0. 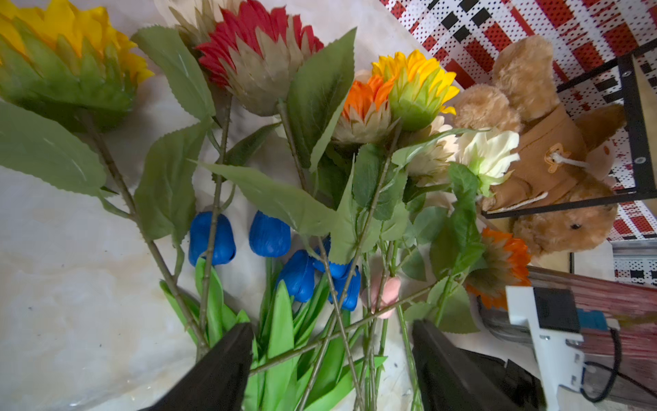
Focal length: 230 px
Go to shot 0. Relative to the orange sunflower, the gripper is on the left.
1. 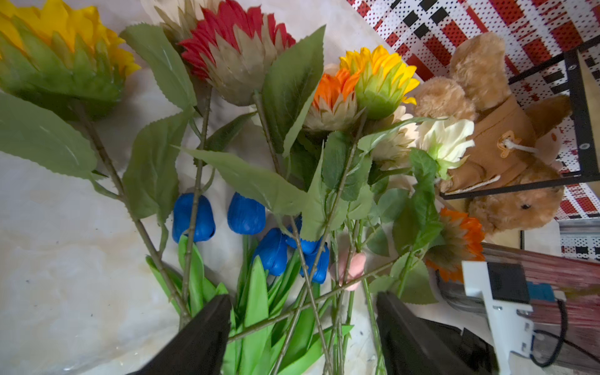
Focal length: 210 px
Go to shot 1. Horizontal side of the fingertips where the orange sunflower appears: right
